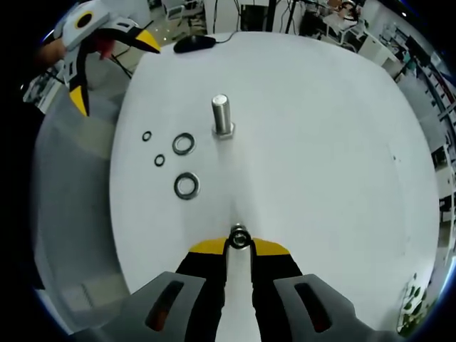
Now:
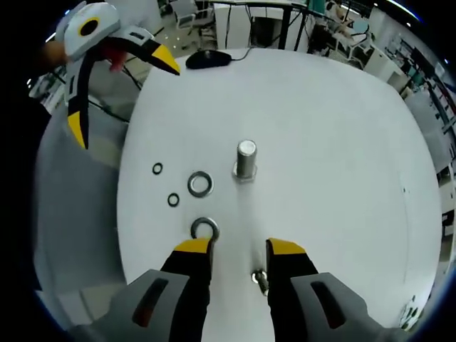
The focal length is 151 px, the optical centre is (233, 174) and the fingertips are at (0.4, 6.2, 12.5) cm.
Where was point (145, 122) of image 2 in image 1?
[136, 102]
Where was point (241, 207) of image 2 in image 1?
[221, 161]
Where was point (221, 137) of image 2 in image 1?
[202, 105]
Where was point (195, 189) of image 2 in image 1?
[179, 149]
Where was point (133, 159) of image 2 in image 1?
[125, 133]
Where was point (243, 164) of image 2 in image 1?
[219, 119]
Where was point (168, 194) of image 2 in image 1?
[155, 156]
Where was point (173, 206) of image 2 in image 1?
[159, 166]
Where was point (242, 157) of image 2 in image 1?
[216, 109]
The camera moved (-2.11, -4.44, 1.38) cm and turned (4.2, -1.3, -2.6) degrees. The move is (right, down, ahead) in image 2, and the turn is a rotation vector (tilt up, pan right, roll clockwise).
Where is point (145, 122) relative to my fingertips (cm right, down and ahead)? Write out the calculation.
Same point in image 1: (136, 102)
Lens distortion: too large to triangulate
Estimated depth ≈ 23.9 cm
Right of the camera ≈ -16.6 cm
Down from the camera ≈ -9.7 cm
From the fingertips = (right, down, depth) − fingertips = (-16.6, -9.7, 23.9) − (0.4, 6.2, 12.5) = (-17.0, -15.9, 11.4) cm
Between the fingers? no
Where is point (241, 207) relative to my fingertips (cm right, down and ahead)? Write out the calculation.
Same point in image 1: (221, 161)
Lens distortion: small
Without the rotation = (221, 161) rotated by (-4.2, 1.3, 2.6) degrees = (225, 172)
Parallax in y = 172 − 207 = -35 px
Pixels from centre = 172 − 174 = -2 px
Depth = (focal length × move down − pixels from centre × move ahead) / parallax = (151 × (-4.44) − (-2) × 1.38) / (-35) = (-670.44 − (-2.76)) / (-35) = -667.68 / (-35) = 19.1 cm
Right of the camera ≈ 1.1 cm
Down from the camera ≈ 4.3 cm
From the fingertips = (right, down, depth) − fingertips = (1.1, 4.3, 19.1) − (0.4, 6.2, 12.5) = (0.7, -1.9, 6.6) cm
Between the fingers? no
